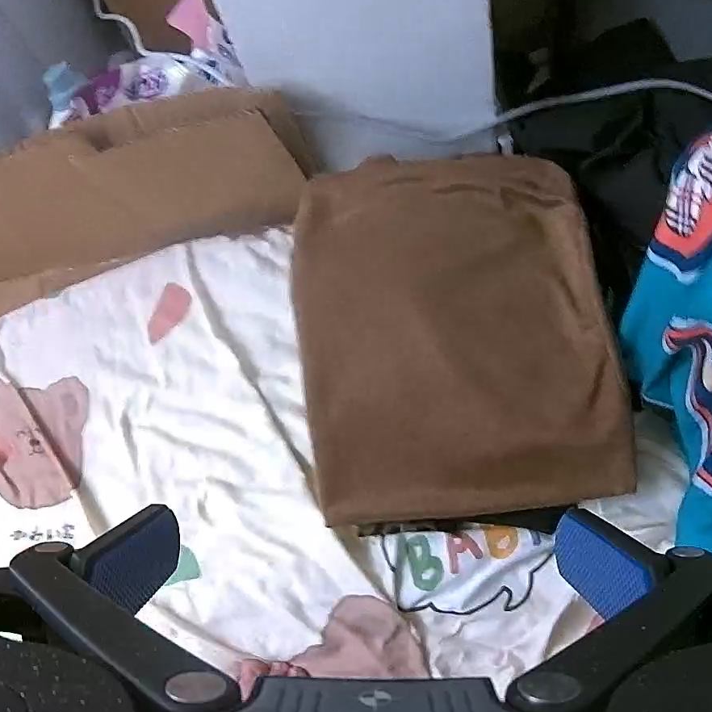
- which way must the brown garment near [466, 387] travel sideways to end up centred in the photo?
- Left.
- Is the brown garment near [466, 387] less than 7.1 inches wide from edge to edge? (yes/no)
- No.
